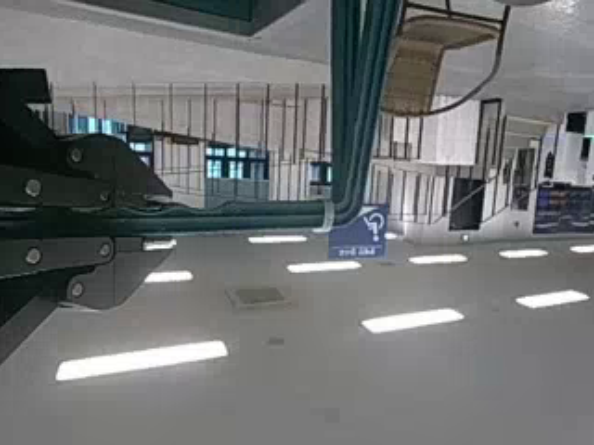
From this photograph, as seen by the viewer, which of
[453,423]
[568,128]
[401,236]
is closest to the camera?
[453,423]

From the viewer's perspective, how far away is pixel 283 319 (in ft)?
13.965

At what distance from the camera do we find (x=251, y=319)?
4256 mm

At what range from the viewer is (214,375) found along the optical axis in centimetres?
328.6

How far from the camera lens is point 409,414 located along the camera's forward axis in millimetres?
2750

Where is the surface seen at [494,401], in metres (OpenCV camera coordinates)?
(1.475, 1.343, 2.853)

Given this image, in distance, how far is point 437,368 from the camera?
3331 mm

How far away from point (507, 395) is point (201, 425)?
224.7 cm

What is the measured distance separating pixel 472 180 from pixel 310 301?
12.384 feet

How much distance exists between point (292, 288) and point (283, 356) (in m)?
1.584

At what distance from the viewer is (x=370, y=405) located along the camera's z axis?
2869 millimetres

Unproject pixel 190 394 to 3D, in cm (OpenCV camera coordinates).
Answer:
(-78.8, 128.5, 306.5)

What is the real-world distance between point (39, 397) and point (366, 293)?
3.325 metres

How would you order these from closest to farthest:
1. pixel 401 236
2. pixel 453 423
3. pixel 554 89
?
pixel 453 423 < pixel 554 89 < pixel 401 236

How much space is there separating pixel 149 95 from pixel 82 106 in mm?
751

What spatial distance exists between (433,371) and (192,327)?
232.5 cm

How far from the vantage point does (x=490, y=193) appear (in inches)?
273.86

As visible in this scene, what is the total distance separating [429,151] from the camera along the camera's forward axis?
5.080 m

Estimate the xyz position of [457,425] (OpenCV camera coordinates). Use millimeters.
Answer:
(1090, 1386, 2616)

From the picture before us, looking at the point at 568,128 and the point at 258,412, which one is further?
the point at 568,128

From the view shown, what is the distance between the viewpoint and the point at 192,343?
12.411 feet

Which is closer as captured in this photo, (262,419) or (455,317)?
(262,419)

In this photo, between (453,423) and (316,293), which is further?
(316,293)
